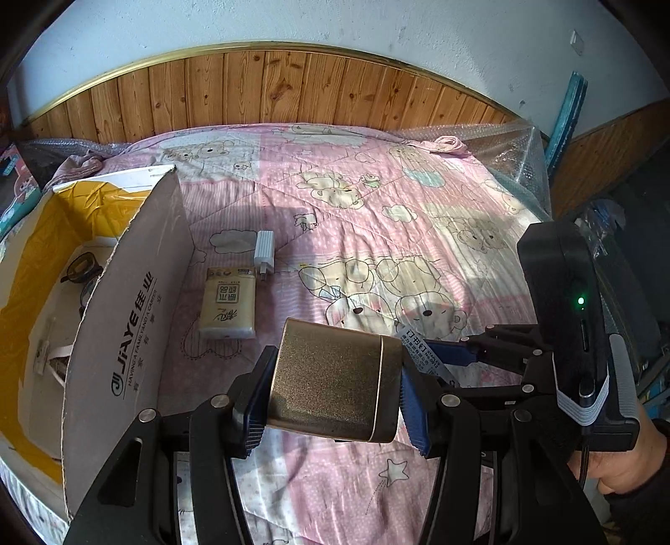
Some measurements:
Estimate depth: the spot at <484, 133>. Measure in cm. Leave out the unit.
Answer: 61.9
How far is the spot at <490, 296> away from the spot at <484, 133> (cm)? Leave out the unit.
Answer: 62.6
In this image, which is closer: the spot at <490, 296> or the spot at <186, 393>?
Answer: spot at <186, 393>
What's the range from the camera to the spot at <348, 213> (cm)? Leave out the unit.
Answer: 38.6
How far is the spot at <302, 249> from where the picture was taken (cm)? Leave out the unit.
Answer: 32.5
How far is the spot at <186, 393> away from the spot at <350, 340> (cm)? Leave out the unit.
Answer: 18.7
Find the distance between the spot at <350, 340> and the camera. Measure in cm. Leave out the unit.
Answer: 10.6
